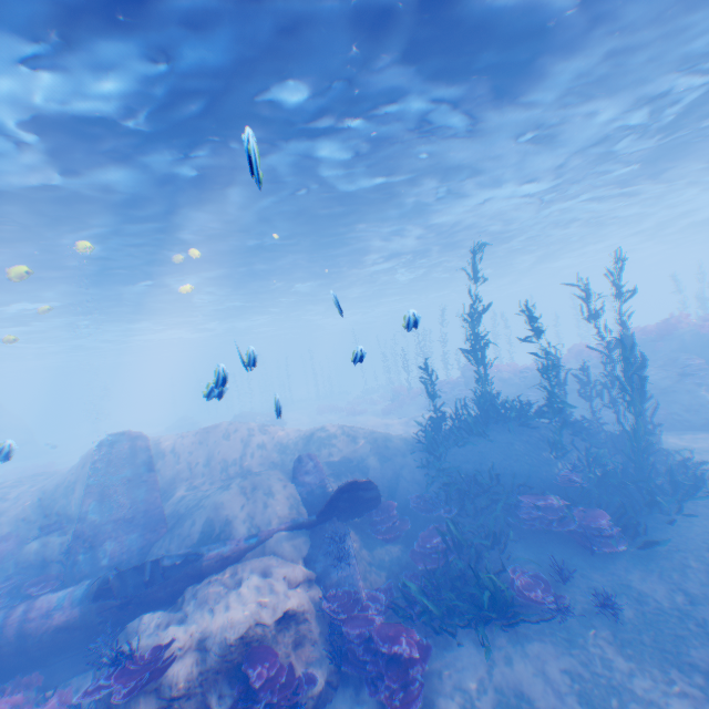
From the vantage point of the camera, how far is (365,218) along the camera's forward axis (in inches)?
764

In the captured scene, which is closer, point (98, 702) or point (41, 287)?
point (98, 702)

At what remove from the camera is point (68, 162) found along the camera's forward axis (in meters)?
10.8

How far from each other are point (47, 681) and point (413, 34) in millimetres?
17317

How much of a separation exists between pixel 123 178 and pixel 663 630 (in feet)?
61.3

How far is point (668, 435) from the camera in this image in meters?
14.7

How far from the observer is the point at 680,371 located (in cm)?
1683

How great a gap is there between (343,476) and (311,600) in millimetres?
4536

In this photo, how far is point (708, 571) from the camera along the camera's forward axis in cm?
752

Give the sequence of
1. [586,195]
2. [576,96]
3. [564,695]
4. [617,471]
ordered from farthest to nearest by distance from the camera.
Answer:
[586,195] → [576,96] → [617,471] → [564,695]

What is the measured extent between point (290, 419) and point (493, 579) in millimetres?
29979

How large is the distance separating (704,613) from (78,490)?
19843 millimetres

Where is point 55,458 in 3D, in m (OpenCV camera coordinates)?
(-30.69, 10.65, 36.44)

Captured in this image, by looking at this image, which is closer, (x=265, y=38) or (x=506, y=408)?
(x=265, y=38)

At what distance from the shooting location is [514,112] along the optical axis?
1205 centimetres

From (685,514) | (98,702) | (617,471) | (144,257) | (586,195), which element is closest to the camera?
(98,702)

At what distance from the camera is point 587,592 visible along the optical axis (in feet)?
26.2

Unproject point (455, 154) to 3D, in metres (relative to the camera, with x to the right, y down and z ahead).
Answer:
(4.06, -8.00, 14.19)

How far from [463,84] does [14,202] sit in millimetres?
15442

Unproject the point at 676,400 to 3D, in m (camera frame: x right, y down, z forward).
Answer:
(14.26, 2.04, 15.71)

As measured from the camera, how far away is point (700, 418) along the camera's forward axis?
48.9ft

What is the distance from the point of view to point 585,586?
320 inches

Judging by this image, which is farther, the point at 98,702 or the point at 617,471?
the point at 617,471
